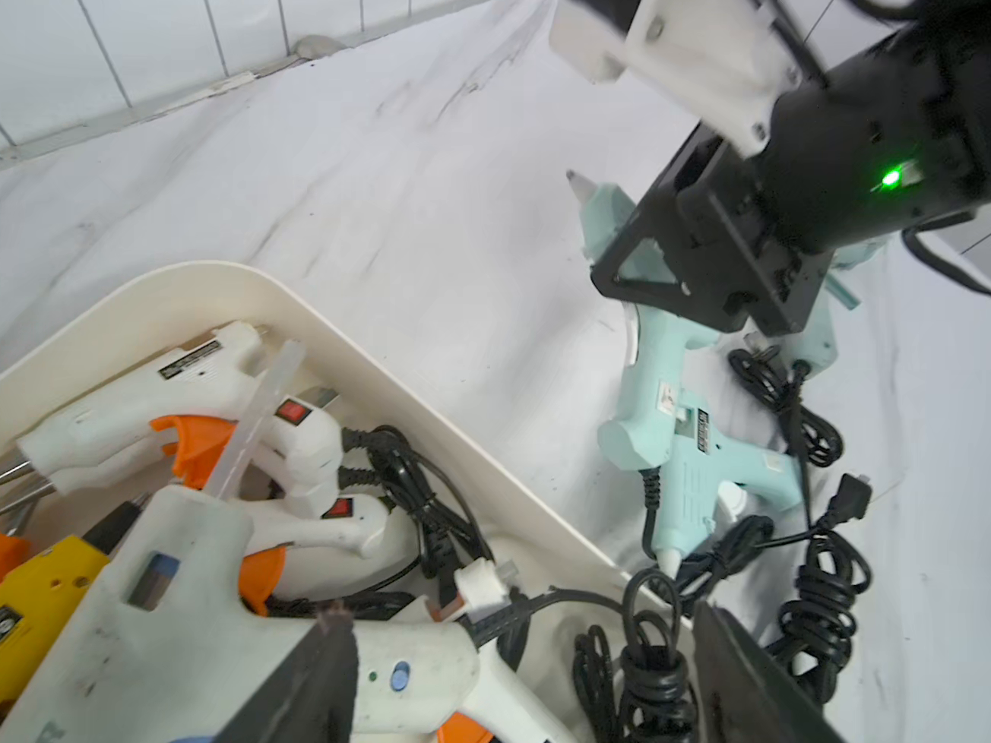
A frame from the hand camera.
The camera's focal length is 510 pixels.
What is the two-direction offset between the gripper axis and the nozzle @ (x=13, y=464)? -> left by 20.9 cm and down by 5.3 cm
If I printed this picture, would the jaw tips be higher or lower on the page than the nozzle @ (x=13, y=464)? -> lower
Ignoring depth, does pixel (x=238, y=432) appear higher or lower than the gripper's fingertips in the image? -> higher
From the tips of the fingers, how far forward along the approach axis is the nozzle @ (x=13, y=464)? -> 10.8 cm
